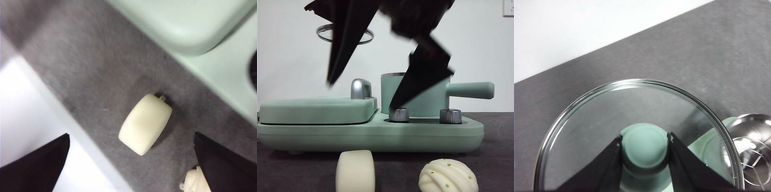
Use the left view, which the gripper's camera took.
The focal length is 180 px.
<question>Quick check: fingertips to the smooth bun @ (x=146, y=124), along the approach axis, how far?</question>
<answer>49 millimeters</answer>
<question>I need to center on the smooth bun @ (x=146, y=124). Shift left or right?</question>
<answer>Right</answer>
